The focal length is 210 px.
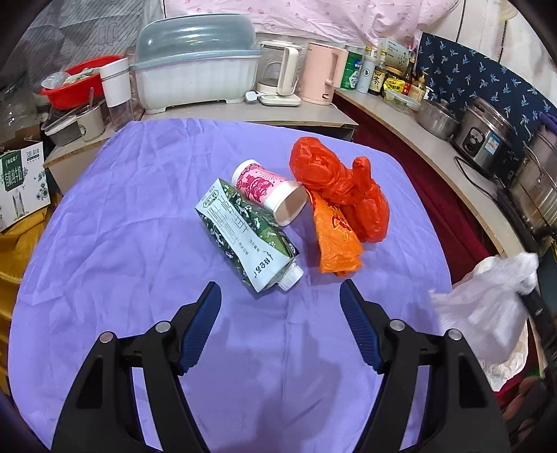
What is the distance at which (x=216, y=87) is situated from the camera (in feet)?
1.72

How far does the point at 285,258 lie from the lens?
17.8 cm

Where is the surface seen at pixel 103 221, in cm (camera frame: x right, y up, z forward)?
(-24.3, 0.7, 22.3)

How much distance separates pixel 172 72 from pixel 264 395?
27.28 inches

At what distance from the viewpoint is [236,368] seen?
158 mm

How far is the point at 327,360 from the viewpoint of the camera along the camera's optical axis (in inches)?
6.90

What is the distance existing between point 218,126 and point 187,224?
26.0 centimetres

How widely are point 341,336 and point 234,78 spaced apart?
0.67 meters

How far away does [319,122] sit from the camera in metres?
0.59

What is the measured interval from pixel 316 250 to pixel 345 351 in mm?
124

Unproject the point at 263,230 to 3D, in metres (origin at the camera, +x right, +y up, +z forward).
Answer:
(-0.015, -0.004, 0.193)

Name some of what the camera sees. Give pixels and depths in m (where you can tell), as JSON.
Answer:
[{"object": "pink paper cup", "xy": [268, 190], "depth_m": 0.235}, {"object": "crumpled red plastic bag", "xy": [334, 178], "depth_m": 0.212}, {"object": "dish box", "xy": [195, 70], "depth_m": 0.444}, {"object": "orange bag", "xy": [334, 240], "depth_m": 0.205}, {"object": "purple cloth", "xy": [122, 244], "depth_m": 0.210}, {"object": "cardboard box", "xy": [21, 181]}]

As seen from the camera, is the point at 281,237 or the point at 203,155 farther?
the point at 203,155

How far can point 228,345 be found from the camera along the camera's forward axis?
17.1cm

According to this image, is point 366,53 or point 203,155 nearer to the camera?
point 203,155

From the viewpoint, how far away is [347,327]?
0.656ft

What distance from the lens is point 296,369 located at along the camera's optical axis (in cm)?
16.6

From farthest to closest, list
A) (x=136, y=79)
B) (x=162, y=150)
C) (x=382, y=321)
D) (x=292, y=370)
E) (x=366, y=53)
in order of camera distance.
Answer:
(x=366, y=53) > (x=136, y=79) > (x=162, y=150) > (x=292, y=370) > (x=382, y=321)
